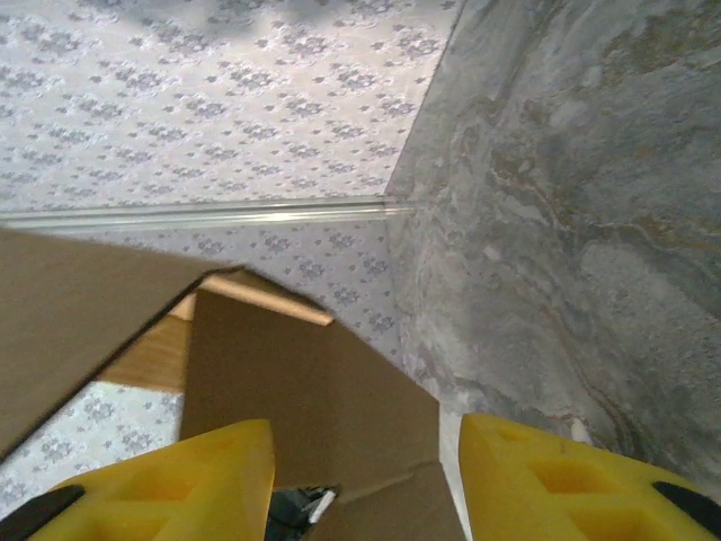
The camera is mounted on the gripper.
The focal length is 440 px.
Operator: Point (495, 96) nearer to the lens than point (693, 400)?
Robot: No.
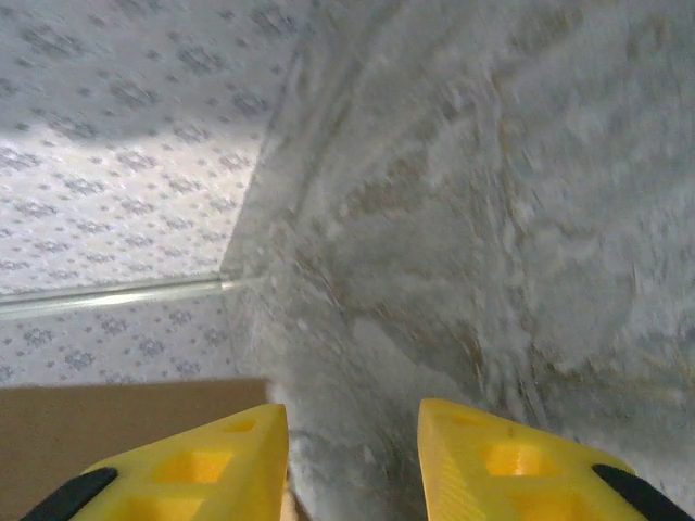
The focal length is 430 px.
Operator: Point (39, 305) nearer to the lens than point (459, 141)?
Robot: No.
